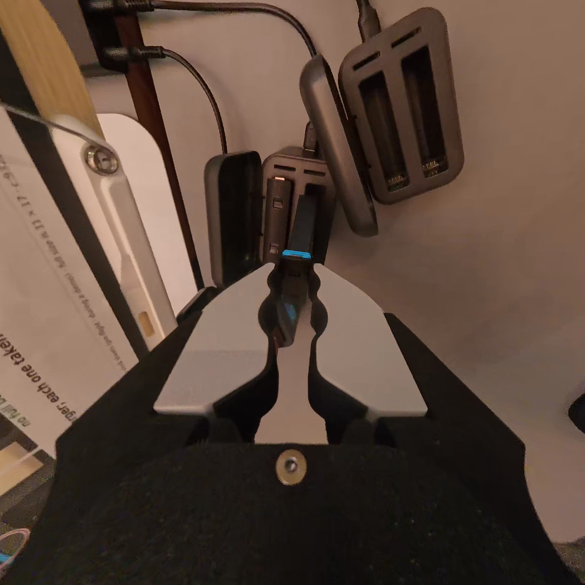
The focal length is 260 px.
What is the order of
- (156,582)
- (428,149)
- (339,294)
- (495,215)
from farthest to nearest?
(495,215), (428,149), (339,294), (156,582)

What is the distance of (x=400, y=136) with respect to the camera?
0.132 meters

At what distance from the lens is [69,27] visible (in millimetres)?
147

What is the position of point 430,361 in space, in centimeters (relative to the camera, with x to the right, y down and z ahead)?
(4.0, 2.0, 7.6)

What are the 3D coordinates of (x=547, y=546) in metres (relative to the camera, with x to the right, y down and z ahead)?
(0.043, 0.042, 0.044)

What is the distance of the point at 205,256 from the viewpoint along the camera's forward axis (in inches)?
9.92

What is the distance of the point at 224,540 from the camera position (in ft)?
0.136

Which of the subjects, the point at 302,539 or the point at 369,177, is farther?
the point at 369,177

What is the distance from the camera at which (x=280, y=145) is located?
0.614 feet

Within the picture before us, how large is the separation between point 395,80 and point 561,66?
10.8cm

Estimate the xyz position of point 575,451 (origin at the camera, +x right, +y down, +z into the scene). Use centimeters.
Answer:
(35.0, 19.5, 32.4)

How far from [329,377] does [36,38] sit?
0.157 meters

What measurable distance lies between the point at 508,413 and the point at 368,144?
351 mm

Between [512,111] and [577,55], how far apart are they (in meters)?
0.033

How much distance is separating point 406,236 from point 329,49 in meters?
0.135

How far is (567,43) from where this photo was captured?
0.136 metres

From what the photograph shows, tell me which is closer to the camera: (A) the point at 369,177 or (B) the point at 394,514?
(B) the point at 394,514

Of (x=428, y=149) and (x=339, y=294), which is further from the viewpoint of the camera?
(x=428, y=149)

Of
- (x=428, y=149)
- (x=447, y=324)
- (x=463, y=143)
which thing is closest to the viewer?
(x=428, y=149)

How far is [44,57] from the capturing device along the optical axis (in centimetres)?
9.7

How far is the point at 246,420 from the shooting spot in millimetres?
72

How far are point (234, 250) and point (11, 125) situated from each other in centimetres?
9.5

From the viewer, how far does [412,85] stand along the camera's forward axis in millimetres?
130
